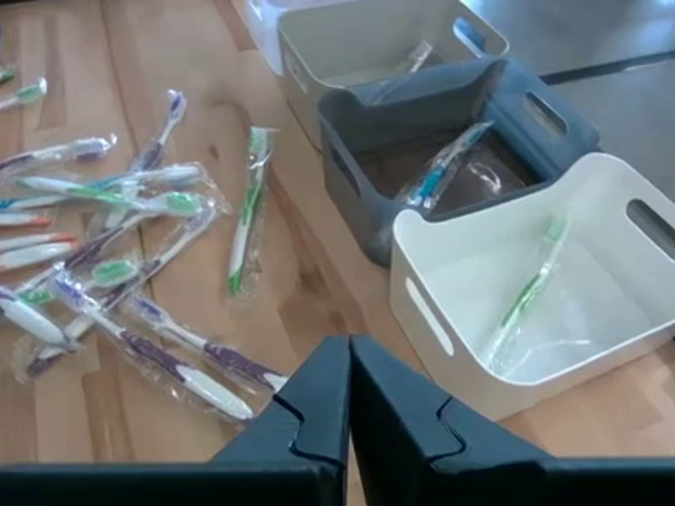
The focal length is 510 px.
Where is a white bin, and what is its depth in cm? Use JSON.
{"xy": [624, 297], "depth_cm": 38.8}
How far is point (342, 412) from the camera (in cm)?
7.1
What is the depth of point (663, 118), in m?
1.891
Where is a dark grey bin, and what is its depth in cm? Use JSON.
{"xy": [382, 138], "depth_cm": 47.5}
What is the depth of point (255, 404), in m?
0.332
